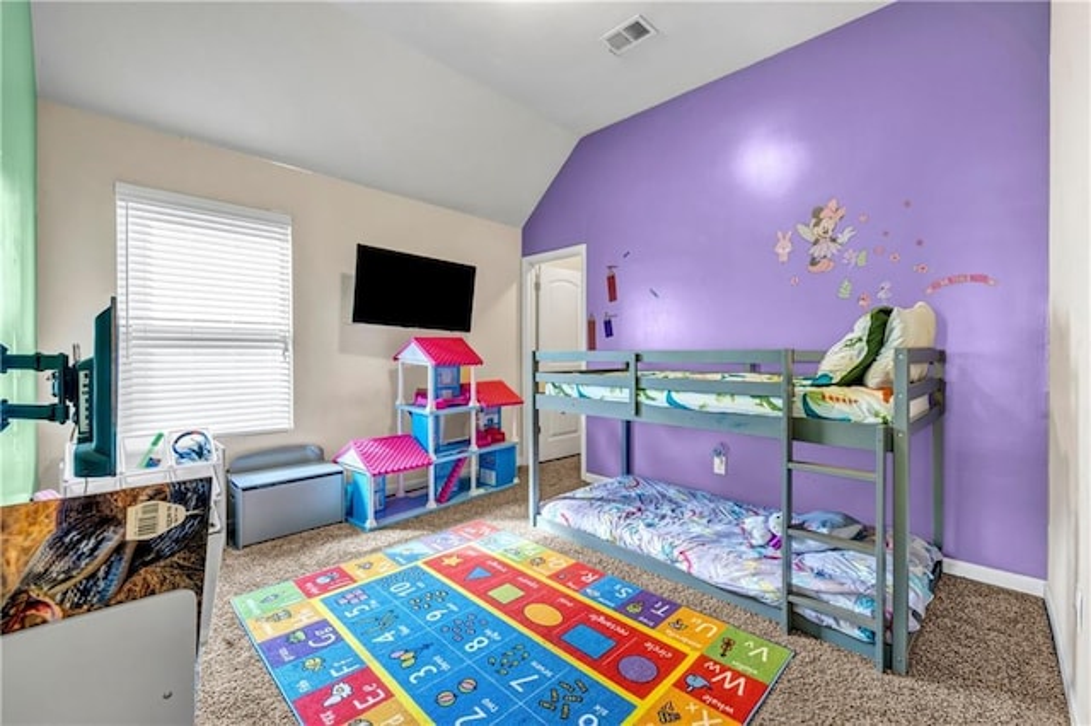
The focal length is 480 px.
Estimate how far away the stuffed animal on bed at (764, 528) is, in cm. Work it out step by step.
Edge pixels: (741, 526), (781, 526)
Actual size ~ 19.5 cm
Apparent size = 781 - 741 = 40 px
Distance = focal length * actual size / apparent size = 480 * 19.5 / 40 = 234.0 cm
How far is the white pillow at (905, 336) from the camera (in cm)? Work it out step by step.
Edge pixels: (922, 301), (888, 387)
Actual size ~ 36.5 cm
Apparent size = sqrt((922 - 888)**2 + (387 - 301)**2) = 92 px
Distance = focal length * actual size / apparent size = 480 * 36.5 / 92 = 190.4 cm
